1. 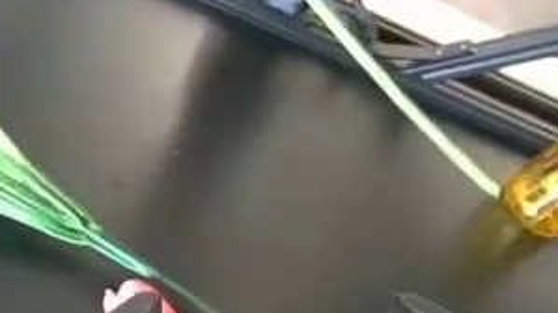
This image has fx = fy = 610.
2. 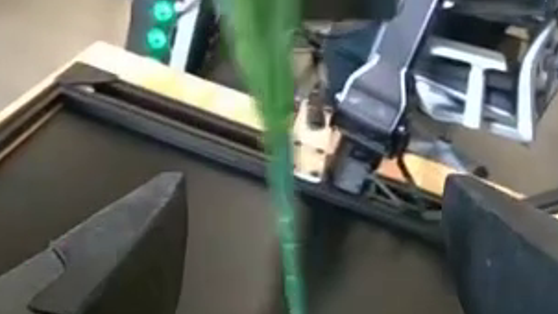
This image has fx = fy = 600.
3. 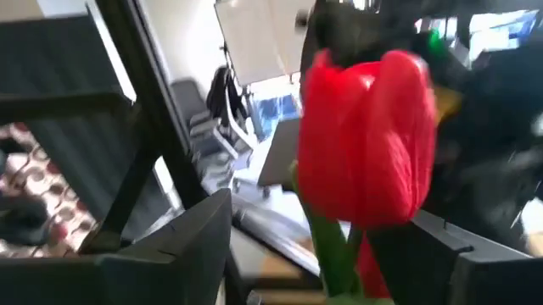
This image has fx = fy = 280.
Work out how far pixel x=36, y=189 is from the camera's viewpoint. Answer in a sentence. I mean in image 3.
Seen from the camera, pixel x=36, y=189 lies at a depth of 1.693m.

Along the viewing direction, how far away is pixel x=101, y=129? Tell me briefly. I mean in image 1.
The depth of pixel x=101, y=129 is 0.399m.

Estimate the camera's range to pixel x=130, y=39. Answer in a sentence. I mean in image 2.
The distance from the camera to pixel x=130, y=39 comes out to 2.278m.

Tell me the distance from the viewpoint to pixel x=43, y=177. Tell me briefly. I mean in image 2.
The range from the camera to pixel x=43, y=177 is 0.612m.

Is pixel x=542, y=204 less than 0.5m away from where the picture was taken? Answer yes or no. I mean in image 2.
No.

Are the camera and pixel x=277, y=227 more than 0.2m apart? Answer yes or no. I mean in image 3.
Yes.

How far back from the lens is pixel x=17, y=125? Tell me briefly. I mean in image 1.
The range from the camera to pixel x=17, y=125 is 0.372m.

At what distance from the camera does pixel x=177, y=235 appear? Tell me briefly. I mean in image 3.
The camera is separated from pixel x=177, y=235 by 0.065m.

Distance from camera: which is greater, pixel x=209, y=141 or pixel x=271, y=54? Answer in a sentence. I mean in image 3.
Of pixel x=209, y=141 and pixel x=271, y=54, the more remote from the camera is pixel x=271, y=54.

